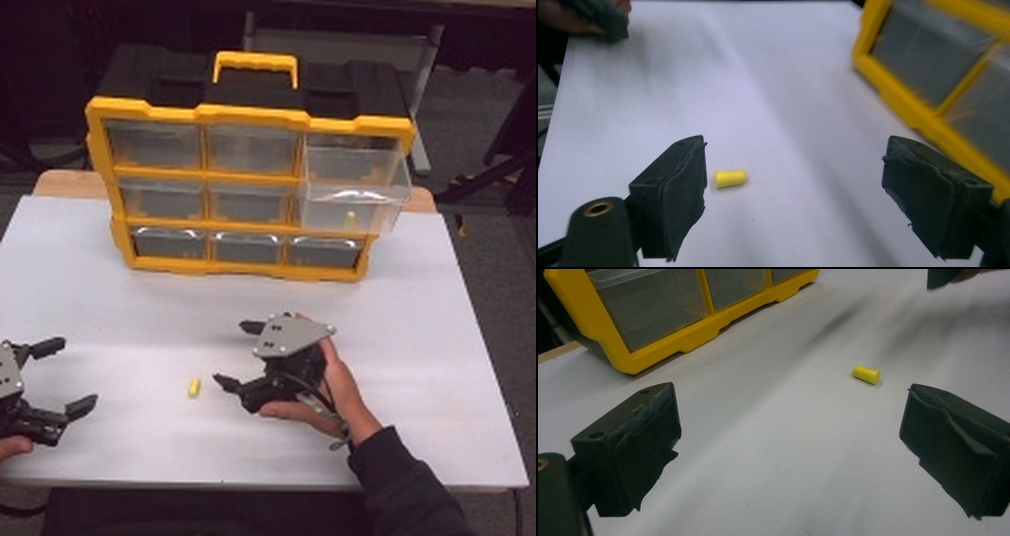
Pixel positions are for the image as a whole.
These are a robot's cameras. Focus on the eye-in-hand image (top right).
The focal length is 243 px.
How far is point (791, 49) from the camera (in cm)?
34.5
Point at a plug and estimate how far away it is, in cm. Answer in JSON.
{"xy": [731, 179], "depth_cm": 17.9}
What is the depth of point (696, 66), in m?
0.287
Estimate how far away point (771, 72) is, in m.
0.299
